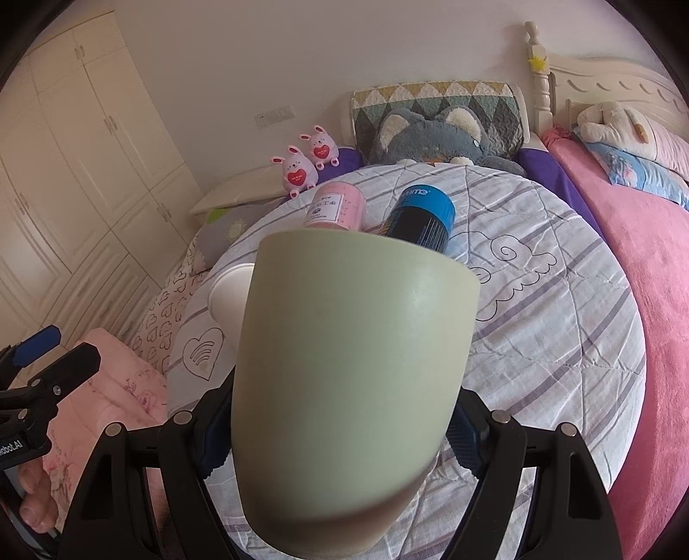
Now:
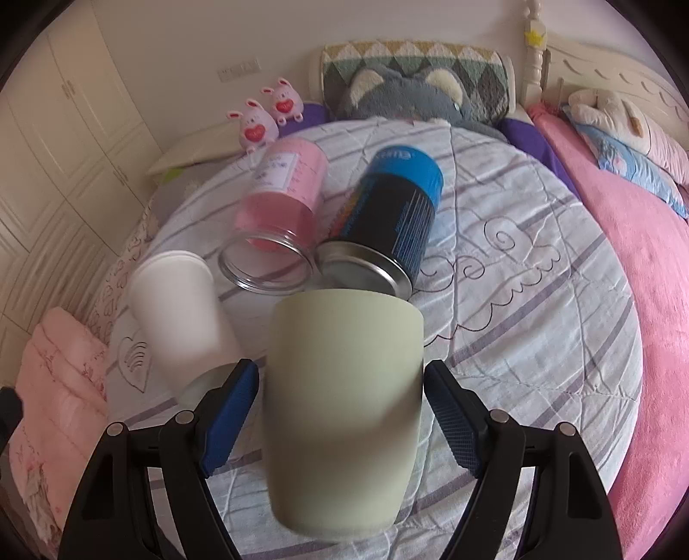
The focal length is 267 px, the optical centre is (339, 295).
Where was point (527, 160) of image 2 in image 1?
[531, 185]
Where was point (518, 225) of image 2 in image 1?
[519, 240]
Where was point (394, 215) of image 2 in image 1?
[415, 235]
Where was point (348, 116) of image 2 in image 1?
[379, 159]
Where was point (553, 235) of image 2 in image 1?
[550, 245]
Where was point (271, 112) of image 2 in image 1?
[310, 158]
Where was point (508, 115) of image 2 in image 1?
[524, 145]
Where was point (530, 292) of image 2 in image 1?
[529, 290]
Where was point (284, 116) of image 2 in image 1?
[322, 162]
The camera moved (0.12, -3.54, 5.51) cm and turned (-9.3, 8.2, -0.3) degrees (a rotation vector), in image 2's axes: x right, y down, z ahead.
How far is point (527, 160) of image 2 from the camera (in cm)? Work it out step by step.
Match in image 1: (531, 185)
Lens distortion: too large to triangulate
Depth ≈ 24.0 cm
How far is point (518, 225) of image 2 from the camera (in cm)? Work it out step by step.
Match in image 1: (519, 240)
Lens distortion: too large to triangulate
Depth ≈ 19.1 cm
